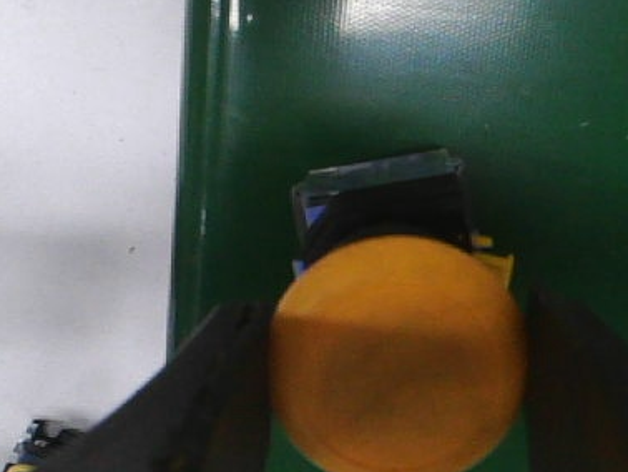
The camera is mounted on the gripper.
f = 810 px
Check whether the distance from the camera to the point at (578, 147) exceeds 110 mm. Reply YES or NO. -> YES
Check whether the distance from the camera to the point at (308, 304) exceeds 70 mm. Reply YES or NO. -> YES
Check whether the distance from the camera to the point at (480, 148) exceeds 430 mm. Reply YES or NO. -> NO
Check whether the distance from the camera to the point at (50, 356) exceeds 510 mm. Reply YES or NO. -> NO
